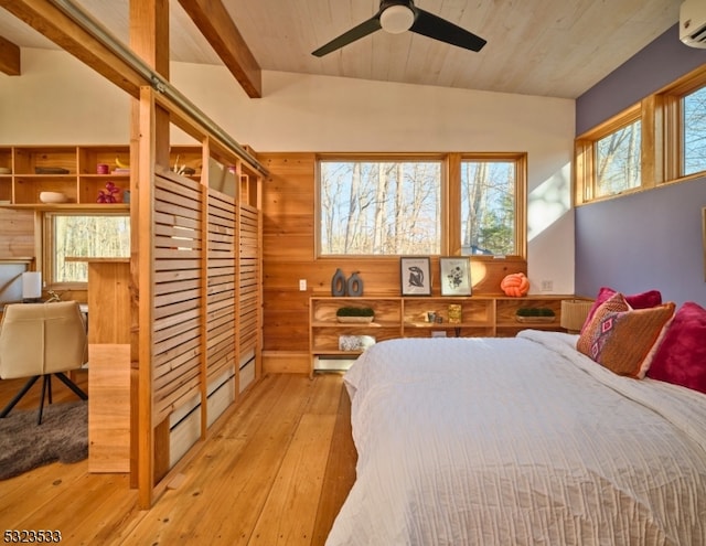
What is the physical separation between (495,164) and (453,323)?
1.79m

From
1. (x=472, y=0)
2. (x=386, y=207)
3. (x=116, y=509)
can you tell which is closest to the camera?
(x=116, y=509)

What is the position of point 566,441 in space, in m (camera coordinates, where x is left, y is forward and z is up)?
(-0.67, 1.09, -0.53)

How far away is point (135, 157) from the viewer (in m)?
1.76

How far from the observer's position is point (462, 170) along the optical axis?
3.75 metres

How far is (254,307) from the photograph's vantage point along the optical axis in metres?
3.46

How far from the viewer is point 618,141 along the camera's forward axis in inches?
122

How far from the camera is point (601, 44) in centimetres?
260

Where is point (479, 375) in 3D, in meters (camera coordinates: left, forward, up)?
(-0.60, 1.64, -0.49)

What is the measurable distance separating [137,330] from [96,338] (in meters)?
0.47

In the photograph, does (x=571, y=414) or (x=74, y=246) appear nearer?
(x=571, y=414)

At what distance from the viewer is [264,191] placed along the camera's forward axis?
3.73 metres

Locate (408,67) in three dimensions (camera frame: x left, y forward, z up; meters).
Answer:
(-0.53, 3.30, 1.96)

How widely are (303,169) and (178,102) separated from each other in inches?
72.6

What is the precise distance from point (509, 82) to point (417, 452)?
3.56 meters

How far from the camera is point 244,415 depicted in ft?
8.86

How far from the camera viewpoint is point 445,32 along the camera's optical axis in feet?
6.21

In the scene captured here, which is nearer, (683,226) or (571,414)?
(571,414)

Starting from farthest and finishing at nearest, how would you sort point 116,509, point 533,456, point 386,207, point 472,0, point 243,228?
point 386,207
point 243,228
point 472,0
point 116,509
point 533,456

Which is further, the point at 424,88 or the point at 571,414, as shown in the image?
the point at 424,88

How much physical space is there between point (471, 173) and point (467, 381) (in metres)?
2.79

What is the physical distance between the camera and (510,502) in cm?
100

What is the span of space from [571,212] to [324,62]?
9.61 ft
